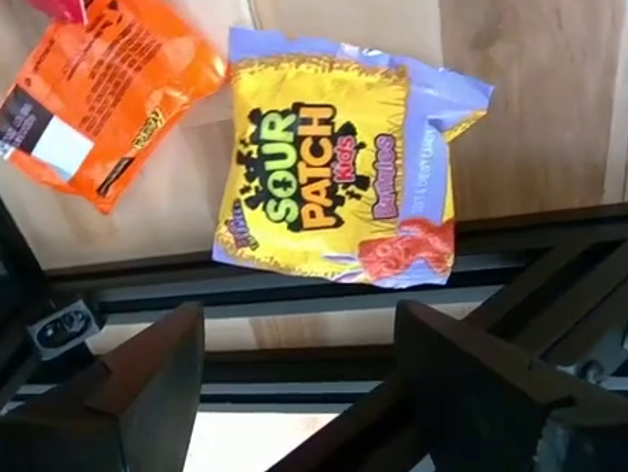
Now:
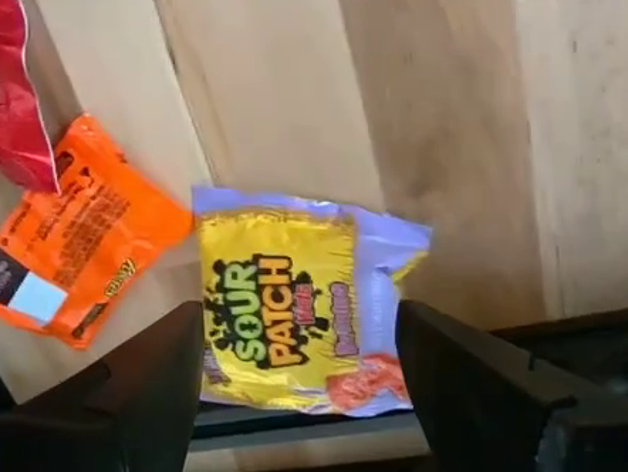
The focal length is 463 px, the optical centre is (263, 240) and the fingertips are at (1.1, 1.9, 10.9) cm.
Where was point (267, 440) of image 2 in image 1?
[288, 310]
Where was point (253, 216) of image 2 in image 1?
[295, 65]
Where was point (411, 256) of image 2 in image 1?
[467, 114]
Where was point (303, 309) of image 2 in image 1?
[343, 165]
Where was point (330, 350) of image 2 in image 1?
[367, 212]
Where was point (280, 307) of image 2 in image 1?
[319, 163]
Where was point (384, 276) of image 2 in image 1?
[435, 131]
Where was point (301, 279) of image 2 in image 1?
[345, 130]
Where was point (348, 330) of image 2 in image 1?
[390, 190]
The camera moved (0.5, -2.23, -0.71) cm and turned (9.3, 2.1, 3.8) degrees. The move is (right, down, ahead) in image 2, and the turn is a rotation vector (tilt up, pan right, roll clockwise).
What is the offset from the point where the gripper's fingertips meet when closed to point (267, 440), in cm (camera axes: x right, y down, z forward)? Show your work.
In image 1: (288, 310)
Lens distortion: small
With the camera's turn undone = (288, 310) rotated by (-9.3, -2.1, -3.8) degrees = (279, 388)
Parallax in y = 388 - 440 = -52 px
Pixels from centre = 388 - 240 = 148 px
Depth = (focal length * move down - pixels from centre * move ahead) / parallax = (463 * (-2.23) - 148 * (-0.71)) / (-52) = (-1032.49 - (-105.08)) / (-52) = -927.41 / (-52) = 17.8 cm
Right of the camera = (x - centre x) * depth / focal length = (267 - 263) * 17.8 / 463 = 0.2 cm
Down from the camera = (y - centre y) * depth / focal length = (440 - 240) * 17.8 / 463 = 7.7 cm
From the fingertips = (right, down, depth) - fingertips = (0.2, 7.7, 17.8) - (1.1, 1.9, 10.9) = (-0.9, 5.8, 6.9) cm
Would closing now pinch that exact spot? no
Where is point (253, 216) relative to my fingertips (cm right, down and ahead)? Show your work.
In image 1: (295, 65)
Lens distortion: small
With the camera's turn undone = (295, 65) rotated by (-9.3, -2.1, -3.8) degrees = (268, 146)
Parallax in y = 146 - 216 = -70 px
Pixels from centre = 146 - 240 = -94 px
Depth = (focal length * move down - pixels from centre * move ahead) / parallax = (463 * (-2.23) - (-94) * (-0.71)) / (-70) = (-1032.49 - 66.74) / (-70) = -1099.23 / (-70) = 15.7 cm
Right of the camera = (x - centre x) * depth / focal length = (253 - 263) * 15.7 / 463 = -0.3 cm
Down from the camera = (y - centre y) * depth / focal length = (216 - 240) * 15.7 / 463 = -0.8 cm
From the fingertips = (right, down, depth) - fingertips = (-0.3, -0.8, 15.7) - (1.1, 1.9, 10.9) = (-1.4, -2.7, 4.8) cm
Would closing now pinch that exact spot? no
